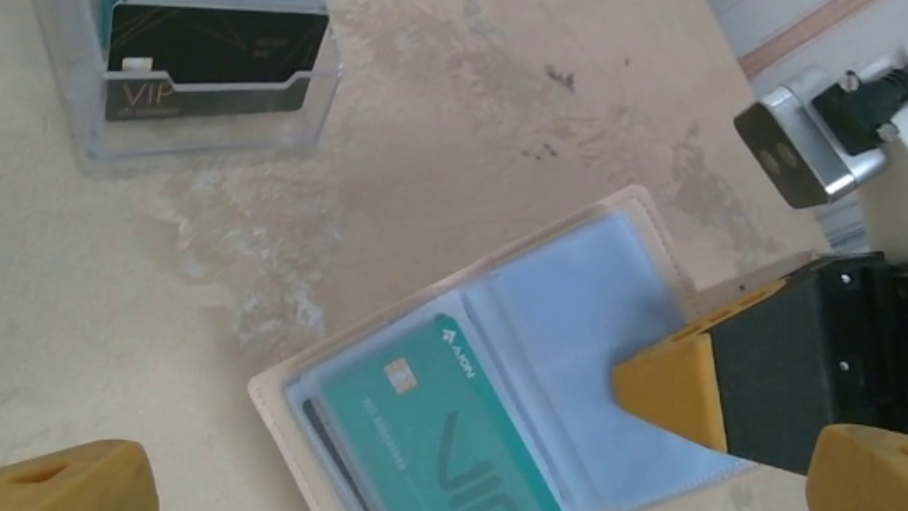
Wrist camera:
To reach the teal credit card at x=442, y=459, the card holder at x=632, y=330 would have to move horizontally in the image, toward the left.
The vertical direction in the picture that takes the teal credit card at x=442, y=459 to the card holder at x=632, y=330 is up.
